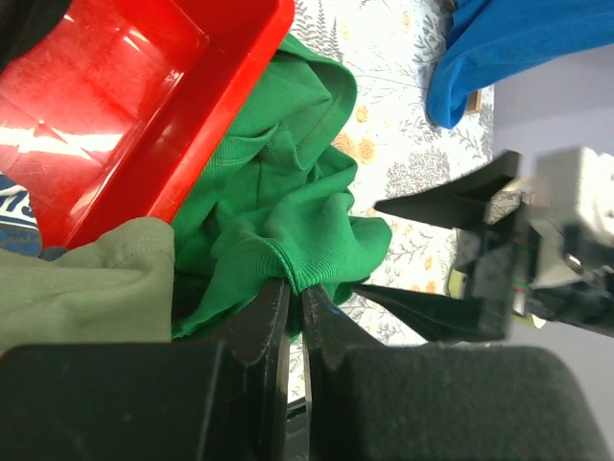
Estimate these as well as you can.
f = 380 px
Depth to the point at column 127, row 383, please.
3.1 cm.
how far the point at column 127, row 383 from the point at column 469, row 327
23.4 cm.
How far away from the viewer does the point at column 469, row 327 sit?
22.8 cm.
